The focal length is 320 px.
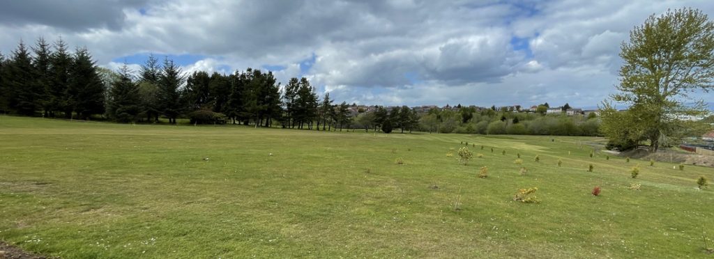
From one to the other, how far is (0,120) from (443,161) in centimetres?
5274

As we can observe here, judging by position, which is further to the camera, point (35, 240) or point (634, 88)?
point (634, 88)

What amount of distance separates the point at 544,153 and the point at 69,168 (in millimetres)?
39718

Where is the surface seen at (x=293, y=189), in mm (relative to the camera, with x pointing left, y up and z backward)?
(1987, -1878, -9914)

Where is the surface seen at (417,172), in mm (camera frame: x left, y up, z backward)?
(-2762, -1963, -14578)

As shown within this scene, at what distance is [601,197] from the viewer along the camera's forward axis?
35.6 feet

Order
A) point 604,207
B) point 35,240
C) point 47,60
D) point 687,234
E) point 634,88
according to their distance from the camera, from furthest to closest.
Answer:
point 47,60 → point 634,88 → point 604,207 → point 687,234 → point 35,240

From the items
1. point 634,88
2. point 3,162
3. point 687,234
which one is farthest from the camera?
point 634,88

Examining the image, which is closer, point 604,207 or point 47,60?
point 604,207

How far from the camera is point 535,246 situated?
6082mm

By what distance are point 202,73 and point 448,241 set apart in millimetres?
81005

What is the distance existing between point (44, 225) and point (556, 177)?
58.2 feet

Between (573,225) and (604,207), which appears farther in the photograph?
(604,207)

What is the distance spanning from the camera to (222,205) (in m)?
7.75

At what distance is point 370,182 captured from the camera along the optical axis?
1168cm

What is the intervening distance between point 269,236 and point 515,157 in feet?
84.7

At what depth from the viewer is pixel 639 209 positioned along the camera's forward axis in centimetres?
938

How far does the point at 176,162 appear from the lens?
14.0 m

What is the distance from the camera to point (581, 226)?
296 inches

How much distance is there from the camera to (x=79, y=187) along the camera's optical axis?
340 inches

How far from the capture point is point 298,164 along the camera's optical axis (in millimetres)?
15367

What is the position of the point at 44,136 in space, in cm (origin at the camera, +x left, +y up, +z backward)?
(2234, -47, -2280)

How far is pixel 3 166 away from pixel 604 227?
18419 mm
